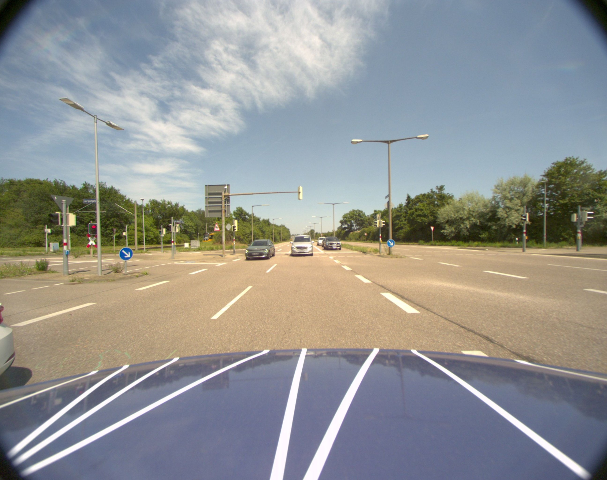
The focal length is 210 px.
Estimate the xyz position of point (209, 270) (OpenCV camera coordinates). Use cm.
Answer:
(-536, 158, 1201)

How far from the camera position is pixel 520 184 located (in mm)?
26787

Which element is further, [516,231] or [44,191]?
[44,191]

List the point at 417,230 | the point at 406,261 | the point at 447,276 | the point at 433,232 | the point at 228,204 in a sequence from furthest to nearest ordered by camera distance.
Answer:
the point at 417,230, the point at 433,232, the point at 228,204, the point at 406,261, the point at 447,276

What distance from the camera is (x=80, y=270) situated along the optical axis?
12.7 meters

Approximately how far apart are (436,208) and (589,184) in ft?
50.7

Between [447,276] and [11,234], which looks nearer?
[447,276]

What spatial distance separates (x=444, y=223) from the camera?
33.6 metres

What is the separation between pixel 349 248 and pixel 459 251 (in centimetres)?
1220

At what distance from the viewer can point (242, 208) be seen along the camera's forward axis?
58622mm

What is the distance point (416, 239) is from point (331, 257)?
32.3 metres

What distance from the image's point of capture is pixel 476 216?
108 ft

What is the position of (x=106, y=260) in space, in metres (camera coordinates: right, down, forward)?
(-16.92, 1.54, 18.16)

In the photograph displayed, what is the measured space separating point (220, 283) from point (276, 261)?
24.8ft

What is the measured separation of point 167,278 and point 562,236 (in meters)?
38.0

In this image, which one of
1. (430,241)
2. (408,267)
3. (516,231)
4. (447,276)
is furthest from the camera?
(430,241)

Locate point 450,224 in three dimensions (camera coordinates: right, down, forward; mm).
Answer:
(22810, -2803, 33415)

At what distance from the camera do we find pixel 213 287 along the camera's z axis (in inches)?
304

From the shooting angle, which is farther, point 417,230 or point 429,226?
point 417,230

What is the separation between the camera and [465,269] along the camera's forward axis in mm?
9485

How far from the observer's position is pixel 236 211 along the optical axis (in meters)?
58.6

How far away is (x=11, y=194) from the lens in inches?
1667

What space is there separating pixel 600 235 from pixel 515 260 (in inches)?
871
